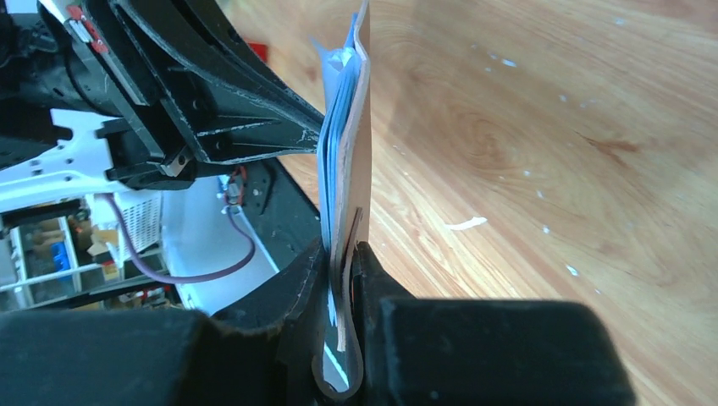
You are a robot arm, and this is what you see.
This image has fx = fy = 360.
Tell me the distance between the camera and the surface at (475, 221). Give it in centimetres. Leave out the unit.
24.7

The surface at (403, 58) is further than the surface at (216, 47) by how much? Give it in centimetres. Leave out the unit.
8.6

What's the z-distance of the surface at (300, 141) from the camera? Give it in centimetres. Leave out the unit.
21.2

